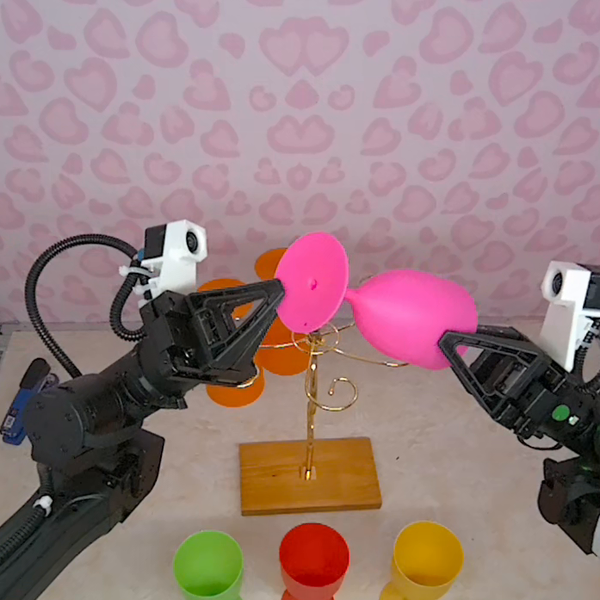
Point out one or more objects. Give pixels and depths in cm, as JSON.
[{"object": "red plastic wine glass", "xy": [315, 558], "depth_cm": 78.3}, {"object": "green plastic wine glass", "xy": [208, 566], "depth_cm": 81.2}, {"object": "yellow plastic wine glass", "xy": [427, 557], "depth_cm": 80.9}, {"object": "wooden rack base", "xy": [345, 469], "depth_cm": 100.4}]
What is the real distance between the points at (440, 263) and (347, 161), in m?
0.278
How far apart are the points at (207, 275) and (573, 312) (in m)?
0.758
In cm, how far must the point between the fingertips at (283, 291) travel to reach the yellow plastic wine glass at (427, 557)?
46.7
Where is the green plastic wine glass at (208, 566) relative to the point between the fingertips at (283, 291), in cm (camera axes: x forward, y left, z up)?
31.4, 8.5, -30.4
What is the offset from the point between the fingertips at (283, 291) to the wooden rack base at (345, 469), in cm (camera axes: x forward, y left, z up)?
50.7, -11.2, -20.8
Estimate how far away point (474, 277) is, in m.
1.188
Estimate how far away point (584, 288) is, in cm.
51.7
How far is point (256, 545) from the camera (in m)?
0.767
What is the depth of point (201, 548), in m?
0.765
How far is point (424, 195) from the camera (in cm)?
106.5
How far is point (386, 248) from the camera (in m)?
1.137
